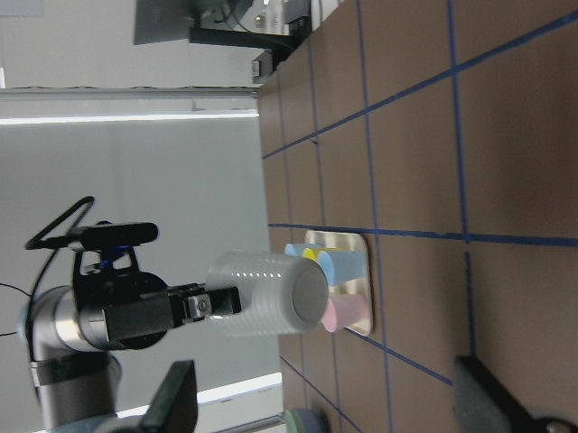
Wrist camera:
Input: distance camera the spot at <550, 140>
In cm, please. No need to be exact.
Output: Estimated at 46 centimetres.
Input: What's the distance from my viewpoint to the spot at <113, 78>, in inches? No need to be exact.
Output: Maybe 64 inches.
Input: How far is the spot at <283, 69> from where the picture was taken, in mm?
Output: 1202 millimetres.
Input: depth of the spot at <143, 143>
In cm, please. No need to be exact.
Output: Looks like 167 centimetres.
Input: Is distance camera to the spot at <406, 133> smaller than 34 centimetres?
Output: No.
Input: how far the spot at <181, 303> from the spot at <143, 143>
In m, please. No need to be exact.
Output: approx 1.48 metres
